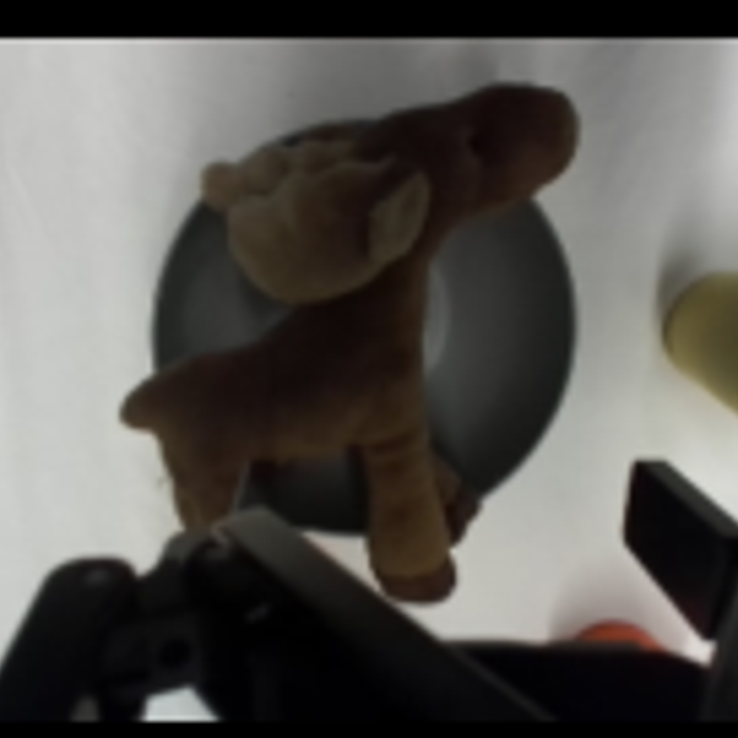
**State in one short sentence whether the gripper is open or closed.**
The gripper is open.

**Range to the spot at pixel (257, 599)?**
approximately 9.7 centimeters

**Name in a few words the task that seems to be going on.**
Moving a stuffed animal with a bowl

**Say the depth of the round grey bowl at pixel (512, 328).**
approximately 30.3 centimeters

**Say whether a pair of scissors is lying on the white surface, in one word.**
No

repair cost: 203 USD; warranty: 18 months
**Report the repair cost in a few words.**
203 USD

